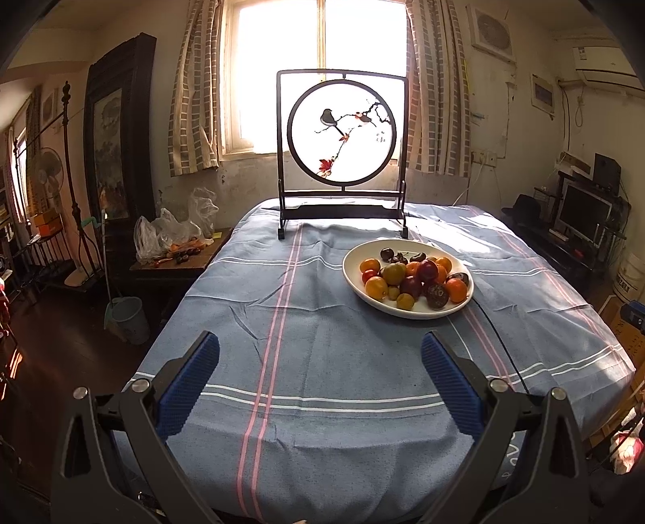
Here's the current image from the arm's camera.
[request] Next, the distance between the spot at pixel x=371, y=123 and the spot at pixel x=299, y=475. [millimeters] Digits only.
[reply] 730
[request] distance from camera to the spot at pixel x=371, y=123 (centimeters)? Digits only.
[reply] 58.6
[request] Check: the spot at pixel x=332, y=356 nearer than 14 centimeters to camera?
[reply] No
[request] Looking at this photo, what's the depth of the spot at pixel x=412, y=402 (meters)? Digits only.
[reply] 0.248
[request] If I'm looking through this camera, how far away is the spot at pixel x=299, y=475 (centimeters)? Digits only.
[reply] 16.7
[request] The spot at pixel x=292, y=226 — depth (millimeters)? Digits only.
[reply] 711
